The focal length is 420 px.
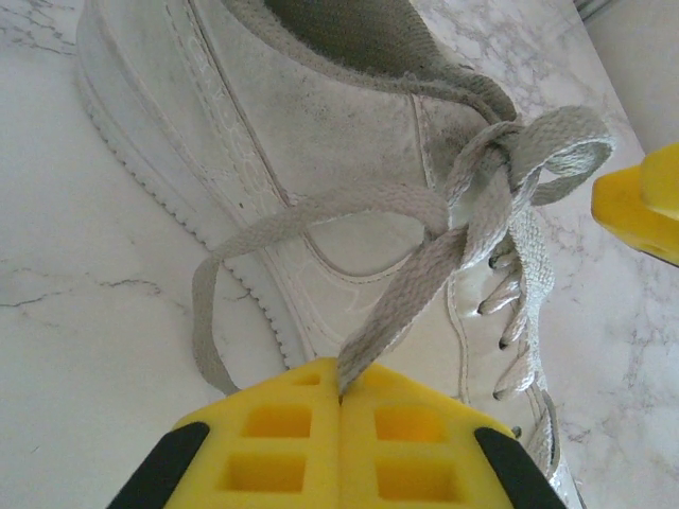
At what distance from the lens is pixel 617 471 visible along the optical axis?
0.274m

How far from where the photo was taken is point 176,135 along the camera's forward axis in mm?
120

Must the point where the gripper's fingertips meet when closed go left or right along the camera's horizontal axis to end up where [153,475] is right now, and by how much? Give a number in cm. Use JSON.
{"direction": "left", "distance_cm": 2.5}

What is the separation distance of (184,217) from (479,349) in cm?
10.8

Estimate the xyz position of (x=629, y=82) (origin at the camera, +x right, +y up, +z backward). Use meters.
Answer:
(0.455, 0.266, -0.641)

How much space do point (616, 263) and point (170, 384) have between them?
1.357ft

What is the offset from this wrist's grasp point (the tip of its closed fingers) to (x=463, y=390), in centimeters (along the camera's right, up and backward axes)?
(3.3, -0.7, -1.6)

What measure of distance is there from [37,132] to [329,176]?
107 millimetres

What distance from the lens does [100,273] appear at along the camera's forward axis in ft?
0.434

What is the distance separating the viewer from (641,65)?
24.72 inches

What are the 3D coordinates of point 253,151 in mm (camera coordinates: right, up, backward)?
(-21, 25, -101)

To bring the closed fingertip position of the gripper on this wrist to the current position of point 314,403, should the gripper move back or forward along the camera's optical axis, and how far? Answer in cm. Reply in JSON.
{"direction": "back", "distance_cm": 2.4}

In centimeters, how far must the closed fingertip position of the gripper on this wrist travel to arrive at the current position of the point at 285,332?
6.3

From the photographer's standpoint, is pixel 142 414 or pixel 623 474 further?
pixel 623 474

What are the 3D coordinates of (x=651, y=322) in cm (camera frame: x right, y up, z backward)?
(30.3, -6.8, -39.6)

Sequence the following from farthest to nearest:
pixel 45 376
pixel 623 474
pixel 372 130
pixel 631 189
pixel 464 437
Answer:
pixel 623 474 → pixel 631 189 → pixel 45 376 → pixel 372 130 → pixel 464 437

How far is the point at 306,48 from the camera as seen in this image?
90mm

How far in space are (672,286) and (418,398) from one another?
0.539 metres

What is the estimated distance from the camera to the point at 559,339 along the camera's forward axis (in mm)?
285

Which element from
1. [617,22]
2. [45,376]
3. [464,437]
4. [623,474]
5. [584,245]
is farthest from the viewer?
[617,22]

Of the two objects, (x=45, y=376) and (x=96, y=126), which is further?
(x=96, y=126)

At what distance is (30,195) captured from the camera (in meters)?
0.128

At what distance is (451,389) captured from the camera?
11.1 centimetres

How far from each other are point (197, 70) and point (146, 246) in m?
0.070

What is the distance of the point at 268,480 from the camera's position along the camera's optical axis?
6.1cm

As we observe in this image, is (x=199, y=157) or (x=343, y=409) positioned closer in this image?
(x=343, y=409)

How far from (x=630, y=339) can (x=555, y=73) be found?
305 mm
